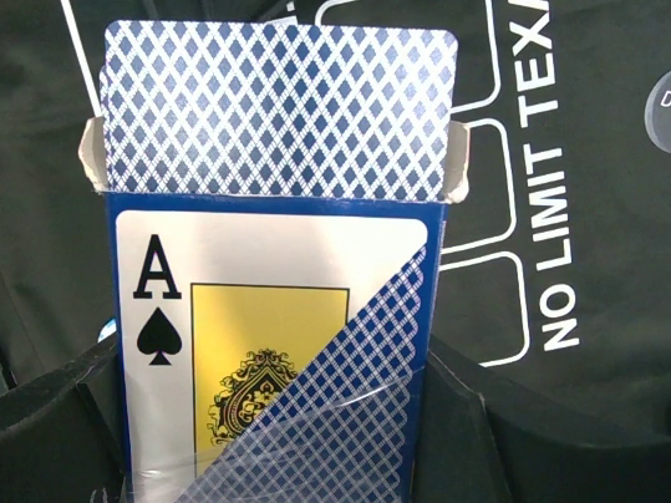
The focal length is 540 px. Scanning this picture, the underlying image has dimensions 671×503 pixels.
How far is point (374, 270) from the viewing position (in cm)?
10.6

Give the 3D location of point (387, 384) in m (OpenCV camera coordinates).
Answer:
(0.010, 0.027, 0.112)

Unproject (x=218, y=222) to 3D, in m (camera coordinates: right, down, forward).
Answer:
(-0.022, -0.006, 0.101)

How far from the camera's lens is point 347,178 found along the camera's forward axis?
0.332 ft

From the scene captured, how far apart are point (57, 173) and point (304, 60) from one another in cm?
24.0

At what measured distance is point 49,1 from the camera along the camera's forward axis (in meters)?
0.27

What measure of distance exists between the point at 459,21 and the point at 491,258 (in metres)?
0.14

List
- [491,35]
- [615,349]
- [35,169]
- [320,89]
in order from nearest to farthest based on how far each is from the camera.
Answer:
[320,89], [35,169], [491,35], [615,349]

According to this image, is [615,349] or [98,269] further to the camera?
[615,349]

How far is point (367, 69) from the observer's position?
0.321 feet

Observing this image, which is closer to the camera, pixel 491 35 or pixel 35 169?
pixel 35 169

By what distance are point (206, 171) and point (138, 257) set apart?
21 mm

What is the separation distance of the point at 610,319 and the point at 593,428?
12.16 inches

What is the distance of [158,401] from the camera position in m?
0.11

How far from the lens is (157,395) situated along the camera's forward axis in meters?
0.11

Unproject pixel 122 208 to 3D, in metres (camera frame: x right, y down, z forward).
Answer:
(-0.040, -0.008, 0.099)

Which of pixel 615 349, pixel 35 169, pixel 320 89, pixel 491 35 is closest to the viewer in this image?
pixel 320 89

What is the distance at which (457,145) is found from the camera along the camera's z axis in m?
0.10

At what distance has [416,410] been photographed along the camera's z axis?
0.11 metres

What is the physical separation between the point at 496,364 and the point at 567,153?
0.439 feet

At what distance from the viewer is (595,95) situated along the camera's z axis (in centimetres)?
31.9

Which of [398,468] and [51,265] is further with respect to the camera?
[51,265]

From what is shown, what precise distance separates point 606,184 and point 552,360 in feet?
0.37
